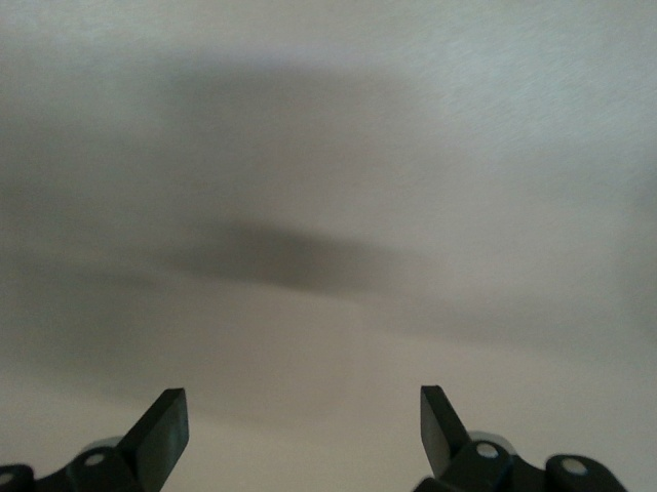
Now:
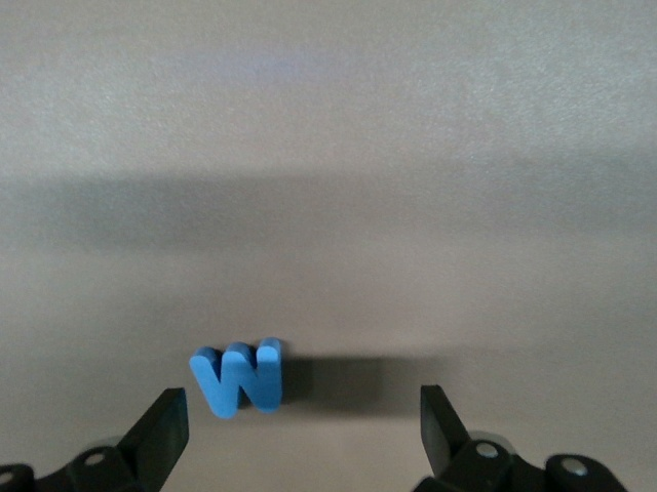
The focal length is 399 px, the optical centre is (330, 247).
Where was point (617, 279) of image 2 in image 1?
[112, 279]
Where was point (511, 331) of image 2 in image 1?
[59, 295]
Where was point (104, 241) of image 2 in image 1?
out of view
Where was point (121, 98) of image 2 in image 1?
out of view
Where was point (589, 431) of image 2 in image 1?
[113, 360]
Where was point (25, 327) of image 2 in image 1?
out of view
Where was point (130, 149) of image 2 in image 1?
out of view
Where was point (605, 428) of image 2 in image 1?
[121, 360]
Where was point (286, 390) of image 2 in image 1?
out of view
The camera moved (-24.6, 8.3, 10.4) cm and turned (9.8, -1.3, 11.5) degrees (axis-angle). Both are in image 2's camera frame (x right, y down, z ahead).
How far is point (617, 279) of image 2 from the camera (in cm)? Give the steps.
In image 1: (112, 279)
Lens distortion: small
Corrected for the turn = (112, 279) rotated by (-9.8, 1.3, -11.5) degrees = (133, 392)
Parallax in x = 133 - 617 = -484 px
Pixels from centre = 133 - 330 = -197 px
Depth = (focal length * move right - pixels from centre * move ahead) / parallax = (399 * (-24.6) - (-197) * 10.4) / (-484) = (-9815.4 - (-2048.8)) / (-484) = -7766.6 / (-484) = 16.0 cm
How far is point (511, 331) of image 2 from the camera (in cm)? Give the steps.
In image 1: (59, 295)
Lens distortion: small
Corrected for the turn = (59, 295) rotated by (-9.8, 1.3, -11.5) degrees = (82, 420)
Parallax in x = 82 - 511 = -429 px
Pixels from centre = 82 - 330 = -248 px
Depth = (focal length * move right - pixels from centre * move ahead) / parallax = (399 * (-24.6) - (-248) * 10.4) / (-429) = (-9815.4 - (-2579.2)) / (-429) = -7236.2 / (-429) = 16.9 cm
